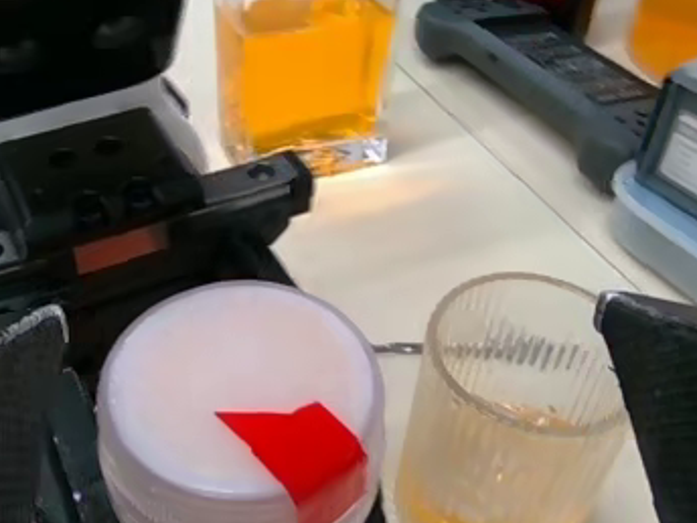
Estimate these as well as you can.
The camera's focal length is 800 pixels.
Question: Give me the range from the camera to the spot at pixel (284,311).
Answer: 10.2 cm

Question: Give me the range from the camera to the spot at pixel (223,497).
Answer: 8.1 cm

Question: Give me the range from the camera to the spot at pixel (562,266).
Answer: 43.1 cm

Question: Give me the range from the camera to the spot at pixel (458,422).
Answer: 24.7 cm

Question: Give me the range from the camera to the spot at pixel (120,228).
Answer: 14.4 cm

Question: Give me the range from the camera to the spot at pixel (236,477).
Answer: 8.2 cm

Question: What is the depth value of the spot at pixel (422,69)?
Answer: 57.5 cm

